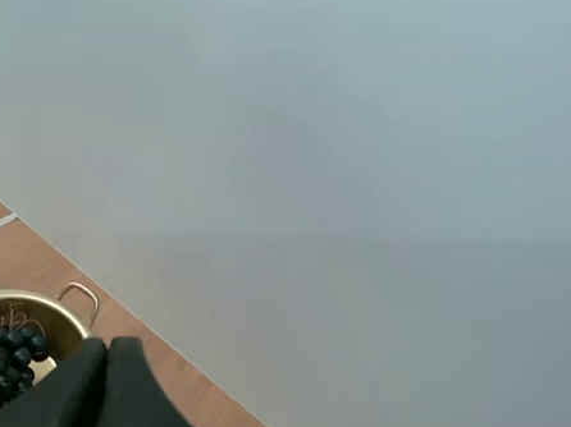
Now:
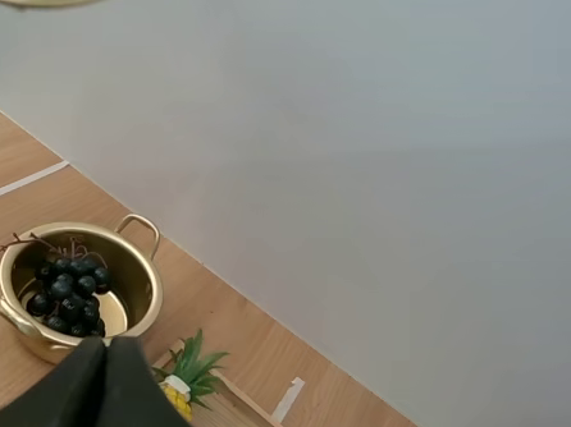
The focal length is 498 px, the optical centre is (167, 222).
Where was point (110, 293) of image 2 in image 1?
[49, 358]
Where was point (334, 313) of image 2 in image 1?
[267, 381]
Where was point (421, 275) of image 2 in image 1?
[346, 353]
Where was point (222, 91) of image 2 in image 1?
[163, 165]
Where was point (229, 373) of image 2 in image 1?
out of view
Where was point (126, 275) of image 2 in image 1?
[64, 342]
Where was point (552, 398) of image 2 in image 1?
out of view
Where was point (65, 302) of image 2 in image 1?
[0, 379]
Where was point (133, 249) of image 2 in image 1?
[72, 317]
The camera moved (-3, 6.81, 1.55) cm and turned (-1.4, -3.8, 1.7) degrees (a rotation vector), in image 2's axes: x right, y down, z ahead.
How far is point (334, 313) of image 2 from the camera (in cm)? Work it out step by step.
Same point in image 1: (267, 381)
Lens distortion: small
With the camera's turn undone = (267, 381) rotated by (1.4, 3.8, -1.7) degrees = (306, 367)
Disparity in y = 367 − 313 = 54 px
Pixels from centre = 367 − 222 = 145 px
Depth = (focal length × move down − pixels from centre × move ahead) ÷ disparity = (498 × 6.81 − 145 × 1.55) ÷ 54 = (3391.38 − 224.75) ÷ 54 = 3166.63 ÷ 54 = 58.6 cm
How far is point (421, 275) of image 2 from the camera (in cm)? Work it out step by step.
Same point in image 1: (346, 353)
Lens distortion: small
With the camera's turn undone = (346, 353) rotated by (1.4, 3.8, -1.7) degrees = (387, 337)
Disparity in y = 337 − 275 = 62 px
Pixels from centre = 337 − 222 = 115 px
Depth = (focal length × move down − pixels from centre × move ahead) ÷ disparity = (498 × 6.81 − 115 × 1.55) ÷ 62 = (3391.38 − 178.25) ÷ 62 = 3213.13 ÷ 62 = 51.8 cm
